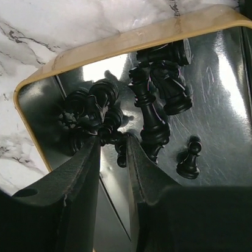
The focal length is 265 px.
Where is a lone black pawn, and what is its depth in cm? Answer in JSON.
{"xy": [189, 160], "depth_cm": 17.6}
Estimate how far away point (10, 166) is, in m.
0.221
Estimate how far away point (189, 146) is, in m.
0.176
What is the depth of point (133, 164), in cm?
10.1
